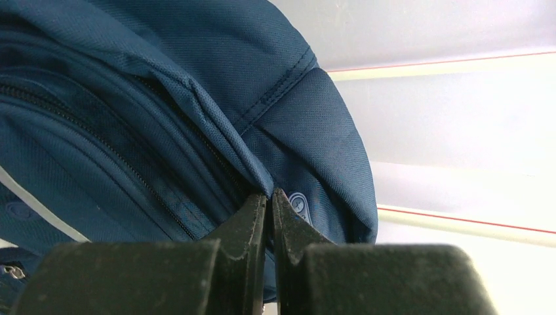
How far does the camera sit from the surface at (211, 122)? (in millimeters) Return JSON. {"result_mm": 114}
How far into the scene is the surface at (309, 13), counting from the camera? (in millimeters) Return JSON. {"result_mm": 614}
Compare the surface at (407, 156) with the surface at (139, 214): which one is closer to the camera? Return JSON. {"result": "surface at (139, 214)"}
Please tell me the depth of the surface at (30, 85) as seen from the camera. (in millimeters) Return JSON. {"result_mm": 112}
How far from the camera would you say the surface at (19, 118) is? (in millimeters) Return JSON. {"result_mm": 112}
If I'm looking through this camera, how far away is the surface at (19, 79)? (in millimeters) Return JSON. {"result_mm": 112}
